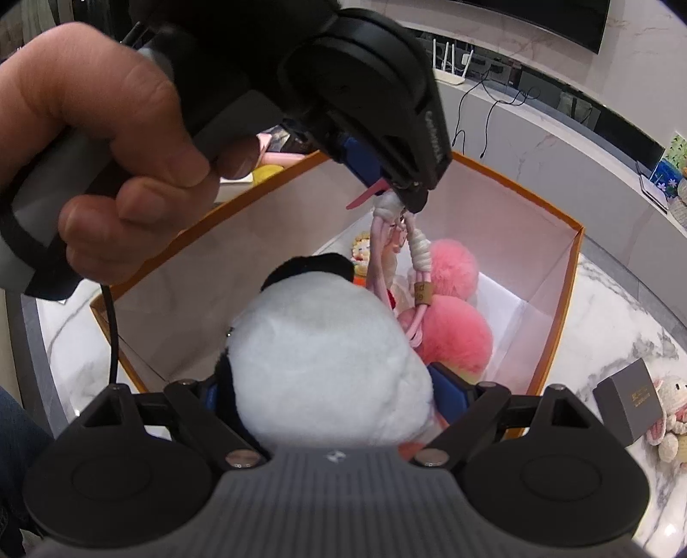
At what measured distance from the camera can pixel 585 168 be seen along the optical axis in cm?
87.1

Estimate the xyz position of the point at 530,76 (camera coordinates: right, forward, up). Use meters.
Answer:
(0.857, 1.008, 0.948)

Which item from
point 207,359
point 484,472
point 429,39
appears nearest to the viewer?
point 484,472

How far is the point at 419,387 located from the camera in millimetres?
102

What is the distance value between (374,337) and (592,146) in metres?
1.440

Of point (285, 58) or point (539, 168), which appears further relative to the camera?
point (539, 168)

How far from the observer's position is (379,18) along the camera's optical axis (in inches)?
2.54

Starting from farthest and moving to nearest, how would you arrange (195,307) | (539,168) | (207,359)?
(539,168), (207,359), (195,307)

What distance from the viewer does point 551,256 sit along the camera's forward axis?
244 mm

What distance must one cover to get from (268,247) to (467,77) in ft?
4.692

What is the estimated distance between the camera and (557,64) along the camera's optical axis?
0.845 metres

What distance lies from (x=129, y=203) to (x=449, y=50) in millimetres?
1575

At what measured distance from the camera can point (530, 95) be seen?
3.512 ft

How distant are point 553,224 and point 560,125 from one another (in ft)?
4.024

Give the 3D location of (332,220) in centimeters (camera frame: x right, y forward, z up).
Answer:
(-0.6, 30.3, 6.4)

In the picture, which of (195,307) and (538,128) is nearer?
(195,307)

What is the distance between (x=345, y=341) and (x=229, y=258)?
161 millimetres

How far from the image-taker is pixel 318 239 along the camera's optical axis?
304 mm

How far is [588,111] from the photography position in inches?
35.94

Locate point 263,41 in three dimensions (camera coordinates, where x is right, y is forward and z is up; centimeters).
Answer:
(-2.1, 6.8, 6.9)

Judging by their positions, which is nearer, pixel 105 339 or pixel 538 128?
pixel 105 339

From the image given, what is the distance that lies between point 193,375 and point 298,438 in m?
0.202

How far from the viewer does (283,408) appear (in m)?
0.087
